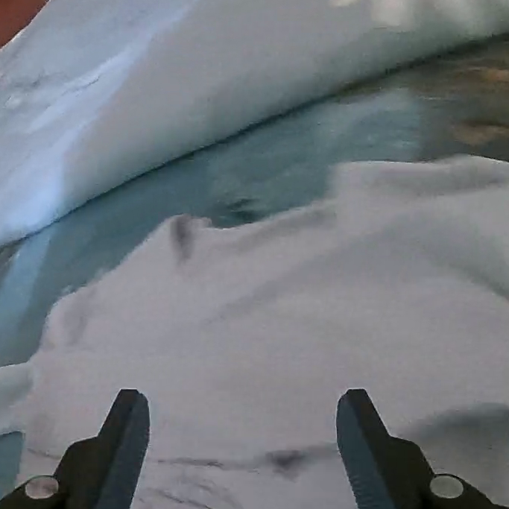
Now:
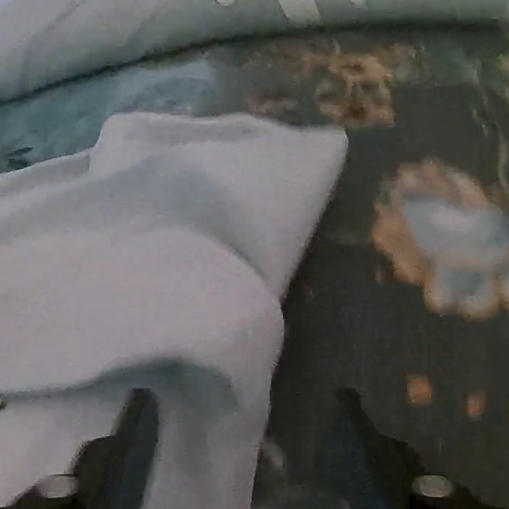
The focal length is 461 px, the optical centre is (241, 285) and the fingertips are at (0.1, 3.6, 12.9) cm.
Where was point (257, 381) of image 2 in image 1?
out of view
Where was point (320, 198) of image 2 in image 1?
out of view
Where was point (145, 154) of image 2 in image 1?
[396, 204]
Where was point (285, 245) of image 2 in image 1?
out of view
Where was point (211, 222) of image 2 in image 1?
[479, 270]
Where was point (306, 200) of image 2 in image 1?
out of view
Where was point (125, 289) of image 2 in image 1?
[407, 337]
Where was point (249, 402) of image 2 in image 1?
out of view
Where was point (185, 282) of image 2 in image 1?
[463, 328]
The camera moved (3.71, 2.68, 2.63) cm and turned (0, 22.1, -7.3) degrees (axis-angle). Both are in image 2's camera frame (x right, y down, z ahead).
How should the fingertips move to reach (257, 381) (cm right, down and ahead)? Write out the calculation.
Same point in image 1: out of view, so can't triangulate
Estimated depth ≈ 14.2 cm
Right of the camera = (x - centre x) × depth / focal length = (257 - 241) × 14.2 / 461 = 0.5 cm
Down from the camera = (y - centre y) × depth / focal length = (381 - 285) × 14.2 / 461 = 3.0 cm
Offset = (right, down, depth) - fingertips = (0.5, 3.0, 14.2) - (0.1, 3.6, 12.9) = (0.4, -0.6, 1.3) cm
Between the fingers? maybe
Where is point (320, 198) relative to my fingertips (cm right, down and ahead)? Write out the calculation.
Same point in image 1: out of view, so can't triangulate
Estimated depth ≈ 18.4 cm
Right of the camera = (x - centre x) × depth / focal length = (320 - 241) × 18.4 / 461 = 3.2 cm
Down from the camera = (y - centre y) × depth / focal length = (198 - 285) × 18.4 / 461 = -3.5 cm
Offset = (right, down, depth) - fingertips = (3.2, -3.5, 18.4) - (0.1, 3.6, 12.9) = (3.1, -7.1, 5.5) cm
Between the fingers? no
